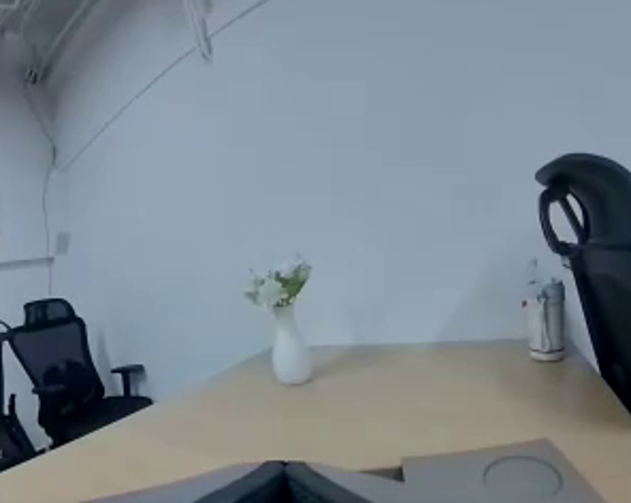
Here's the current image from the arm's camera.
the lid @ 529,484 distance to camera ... 23 cm
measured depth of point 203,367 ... 143 cm
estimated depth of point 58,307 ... 164 cm
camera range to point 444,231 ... 93 cm
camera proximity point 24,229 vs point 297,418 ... point 297,418
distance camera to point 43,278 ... 200 cm
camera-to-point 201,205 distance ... 139 cm
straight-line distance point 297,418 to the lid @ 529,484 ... 43 cm
